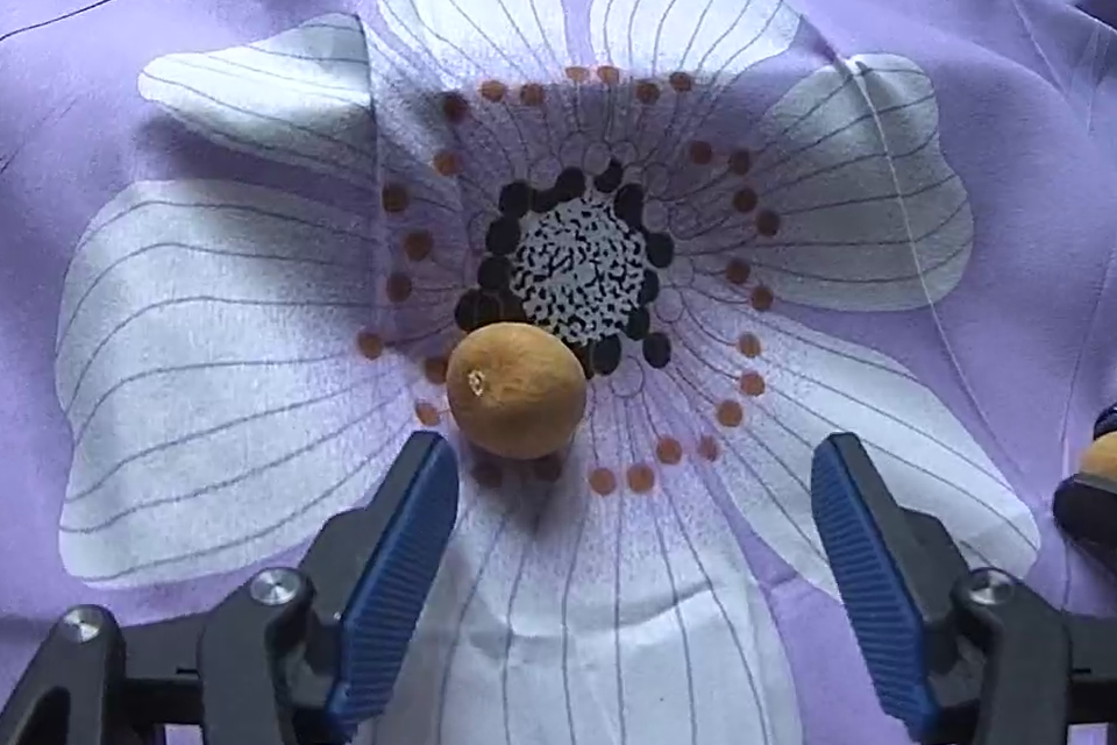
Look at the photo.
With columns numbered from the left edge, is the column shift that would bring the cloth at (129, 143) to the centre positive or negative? Positive.
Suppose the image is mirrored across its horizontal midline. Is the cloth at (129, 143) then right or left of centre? Left.
